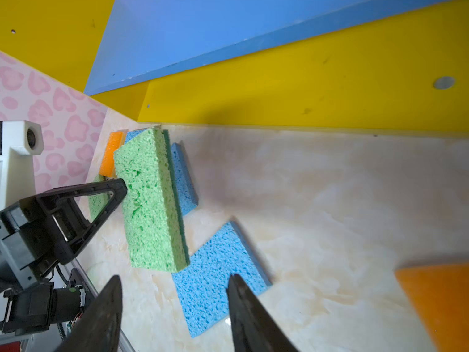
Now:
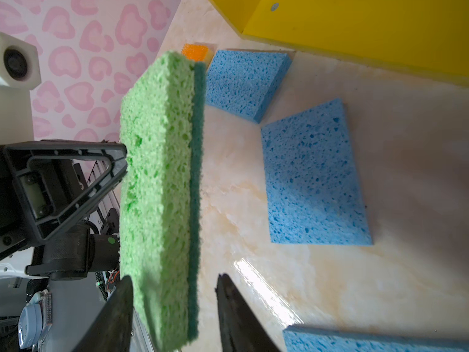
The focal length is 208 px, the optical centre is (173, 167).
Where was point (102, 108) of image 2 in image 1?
hidden
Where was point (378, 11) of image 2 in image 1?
[180, 103]
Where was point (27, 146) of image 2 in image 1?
moved
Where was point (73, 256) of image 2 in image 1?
[38, 303]
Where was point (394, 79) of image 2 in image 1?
[192, 129]
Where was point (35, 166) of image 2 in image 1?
moved
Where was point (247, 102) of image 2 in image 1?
hidden
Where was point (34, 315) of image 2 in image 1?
out of view
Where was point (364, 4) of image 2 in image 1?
[176, 101]
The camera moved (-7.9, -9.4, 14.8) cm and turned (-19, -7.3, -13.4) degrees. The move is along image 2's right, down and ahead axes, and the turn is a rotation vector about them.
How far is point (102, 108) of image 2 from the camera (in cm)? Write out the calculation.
Match in image 1: hidden, so can't triangulate
Depth ~ 59.2 cm
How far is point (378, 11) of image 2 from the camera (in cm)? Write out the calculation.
Match in image 1: (180, 103)
Lens distortion: small, but non-square pixels can throw off triangulation
Depth ~ 18.1 cm
